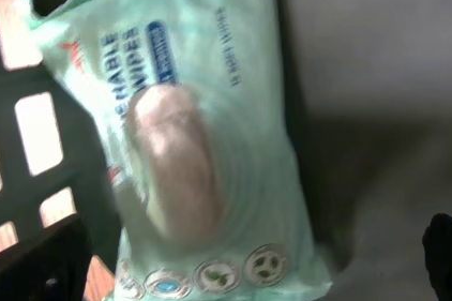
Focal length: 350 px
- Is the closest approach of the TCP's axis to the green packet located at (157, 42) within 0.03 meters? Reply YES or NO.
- NO.
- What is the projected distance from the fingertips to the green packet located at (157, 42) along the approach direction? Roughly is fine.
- About 2 centimeters, forward only.
